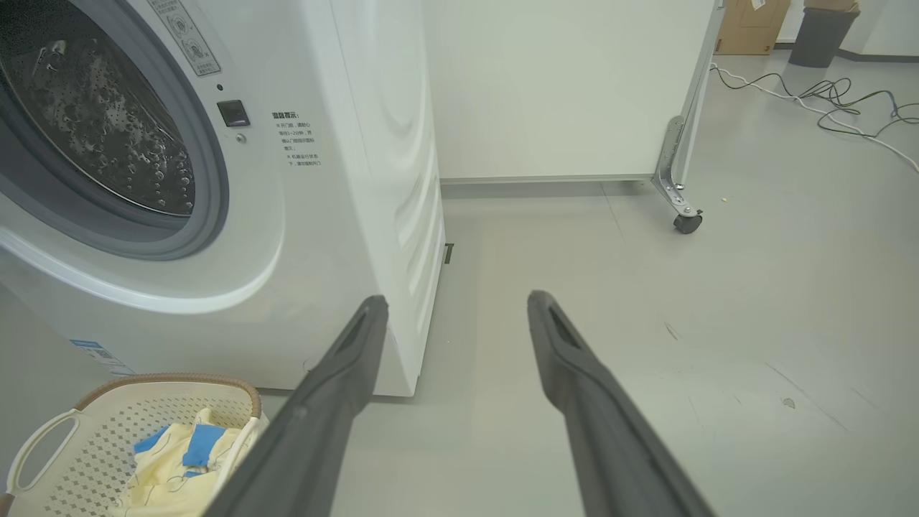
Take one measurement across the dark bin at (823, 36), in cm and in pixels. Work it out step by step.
Real size: about 23.7 cm
Endpoints: (799, 29), (841, 42)
Size in pixels = sqrt((841 - 799)^2 + (42 - 29)^2) = 44 px
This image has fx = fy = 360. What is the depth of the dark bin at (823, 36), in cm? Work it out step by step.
Depth = focal length * real size / size in pixels = 360 * 23.7 / 44 = 193.9 cm
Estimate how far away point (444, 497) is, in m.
0.479
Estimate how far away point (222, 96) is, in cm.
29.4
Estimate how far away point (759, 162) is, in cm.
111.9
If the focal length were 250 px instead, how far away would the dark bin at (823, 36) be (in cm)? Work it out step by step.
Depth = focal length * real size / size in pixels = 250 * 23.7 / 44 = 134.7 cm
